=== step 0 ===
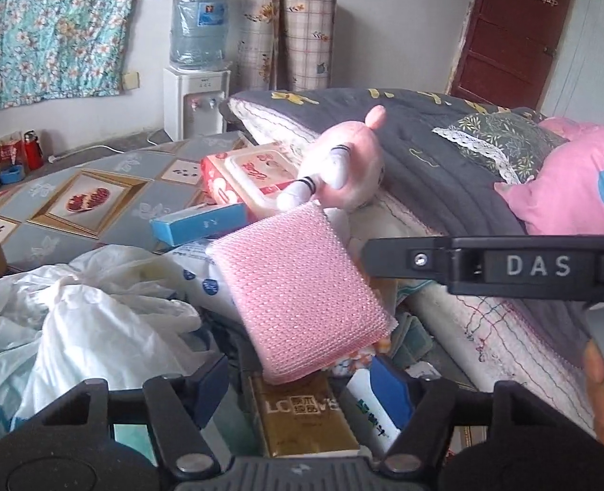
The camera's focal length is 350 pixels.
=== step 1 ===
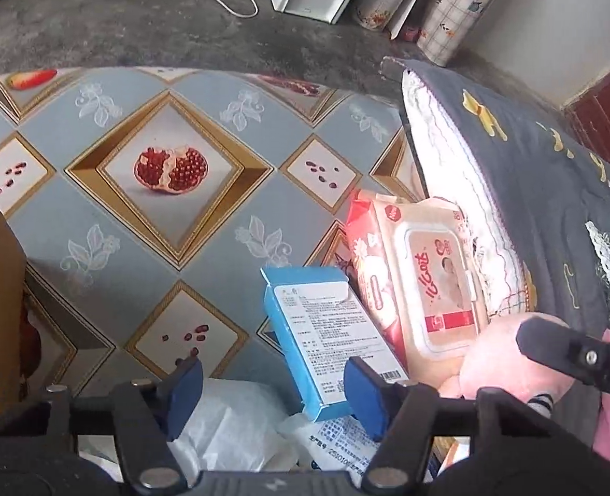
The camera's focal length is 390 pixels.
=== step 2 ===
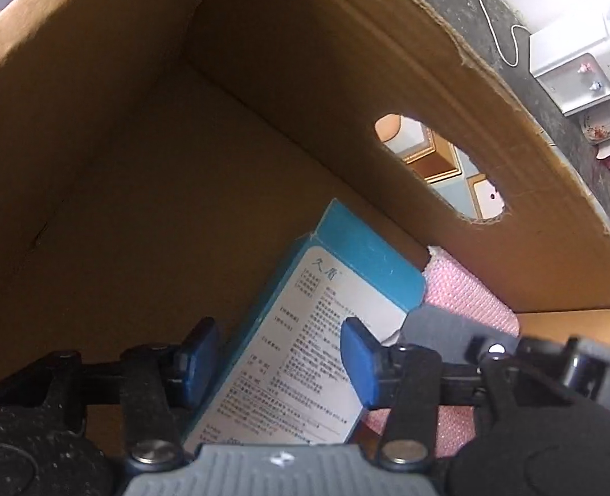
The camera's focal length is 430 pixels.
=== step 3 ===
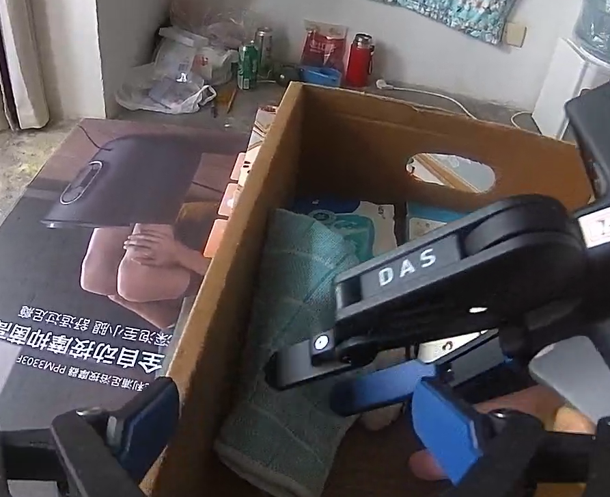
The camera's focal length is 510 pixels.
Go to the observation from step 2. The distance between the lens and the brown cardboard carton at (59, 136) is 11 cm.
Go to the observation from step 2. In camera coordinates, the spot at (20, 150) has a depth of 9 cm.
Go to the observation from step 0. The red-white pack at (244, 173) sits 38 cm from the camera.
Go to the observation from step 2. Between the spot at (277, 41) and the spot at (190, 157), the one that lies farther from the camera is the spot at (190, 157).
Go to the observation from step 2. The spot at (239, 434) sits 16 cm from the camera.
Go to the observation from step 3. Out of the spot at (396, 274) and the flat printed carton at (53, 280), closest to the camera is the spot at (396, 274).
